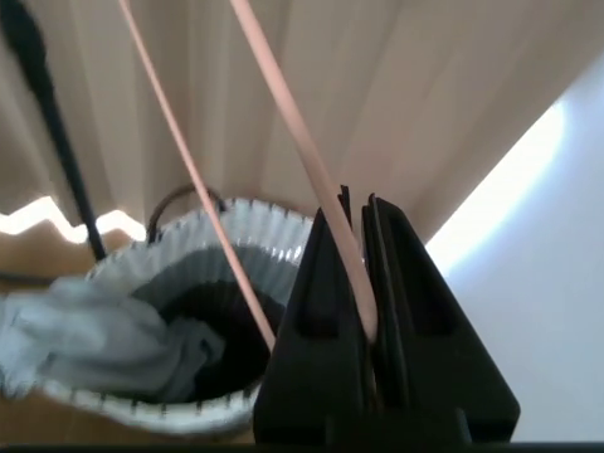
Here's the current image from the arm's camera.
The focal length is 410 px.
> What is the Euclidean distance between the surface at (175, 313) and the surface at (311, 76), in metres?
0.597m
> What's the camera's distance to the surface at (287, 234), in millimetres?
823mm
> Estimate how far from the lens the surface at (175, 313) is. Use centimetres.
95.2cm
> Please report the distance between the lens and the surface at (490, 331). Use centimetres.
79.1cm
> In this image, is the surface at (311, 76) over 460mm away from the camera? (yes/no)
yes
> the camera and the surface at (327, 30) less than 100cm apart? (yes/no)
yes
